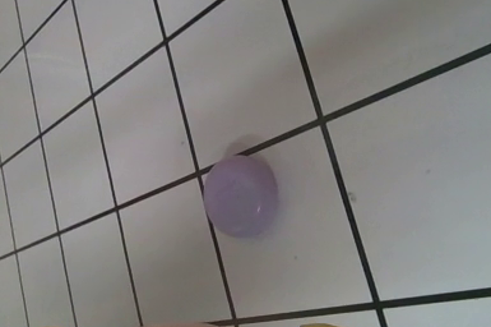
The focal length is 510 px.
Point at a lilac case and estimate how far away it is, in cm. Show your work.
Location: (241, 196)
Endpoints: (241, 155), (241, 238)
Size in the image = 238 - 155 = 83 px
True size ≈ 5.0 cm
Depth = focal length * true size / size in the image = 510 * 5.0 / 83 = 30.7 cm
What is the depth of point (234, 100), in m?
0.320
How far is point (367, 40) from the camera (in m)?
0.254
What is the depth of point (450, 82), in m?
0.226
